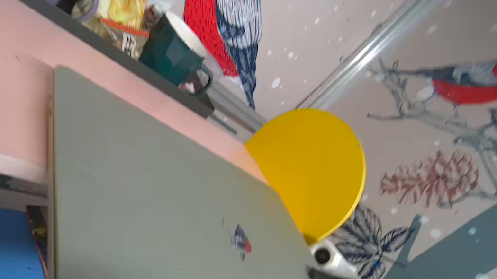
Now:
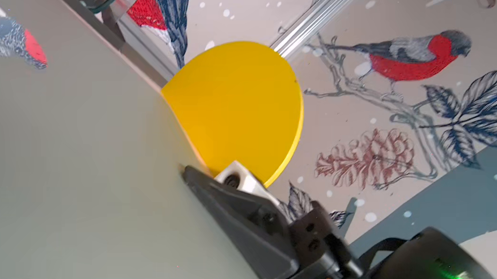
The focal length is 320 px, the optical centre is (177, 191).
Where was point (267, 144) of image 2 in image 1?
[335, 195]
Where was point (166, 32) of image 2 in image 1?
[238, 78]
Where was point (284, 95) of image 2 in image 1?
[348, 156]
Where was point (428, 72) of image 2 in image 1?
[493, 96]
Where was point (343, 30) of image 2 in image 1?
[405, 54]
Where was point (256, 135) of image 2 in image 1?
[326, 187]
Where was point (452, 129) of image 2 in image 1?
out of view
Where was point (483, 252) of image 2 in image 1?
out of view
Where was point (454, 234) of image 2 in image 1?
out of view
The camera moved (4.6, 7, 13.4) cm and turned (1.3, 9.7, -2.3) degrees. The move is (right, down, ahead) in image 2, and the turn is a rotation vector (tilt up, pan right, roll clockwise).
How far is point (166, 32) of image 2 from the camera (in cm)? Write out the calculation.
Match in image 1: (238, 78)
Lens distortion: small, but non-square pixels can throw off triangulation
Depth ≈ 64.1 cm
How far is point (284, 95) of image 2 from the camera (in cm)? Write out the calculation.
Match in image 1: (348, 156)
Lens distortion: small, but non-square pixels can throw off triangulation
Depth ≈ 34.3 cm
